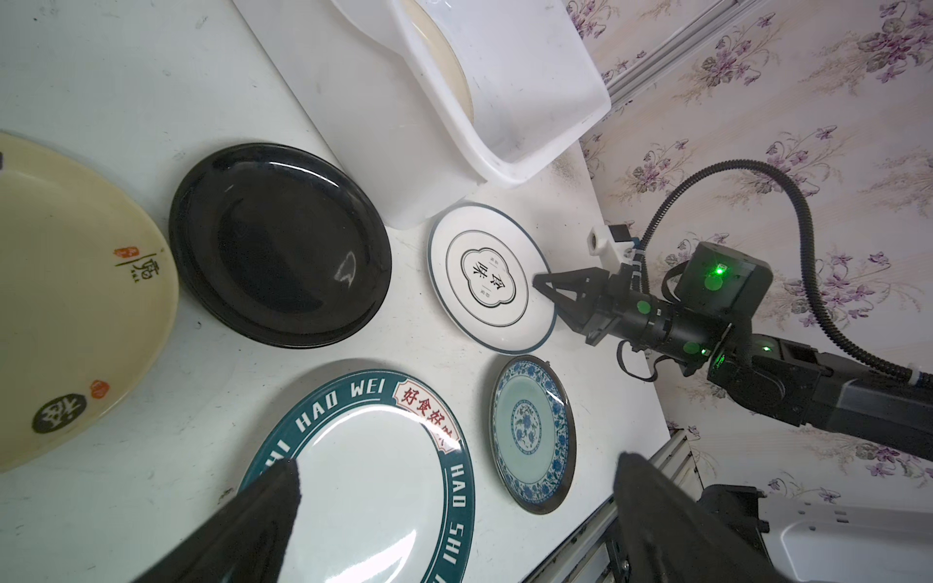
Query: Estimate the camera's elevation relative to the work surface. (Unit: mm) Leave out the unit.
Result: 254
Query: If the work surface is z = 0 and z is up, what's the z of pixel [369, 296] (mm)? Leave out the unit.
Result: 15
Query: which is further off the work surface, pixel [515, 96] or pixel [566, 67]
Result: pixel [566, 67]
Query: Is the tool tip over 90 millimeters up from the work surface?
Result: Yep.
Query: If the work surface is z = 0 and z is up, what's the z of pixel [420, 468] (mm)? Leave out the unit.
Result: 0
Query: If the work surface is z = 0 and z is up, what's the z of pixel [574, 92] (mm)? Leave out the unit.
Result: 108
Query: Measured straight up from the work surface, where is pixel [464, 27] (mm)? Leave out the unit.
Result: 16
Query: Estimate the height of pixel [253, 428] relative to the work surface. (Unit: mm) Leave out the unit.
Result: 0
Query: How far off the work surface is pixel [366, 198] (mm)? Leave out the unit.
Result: 19
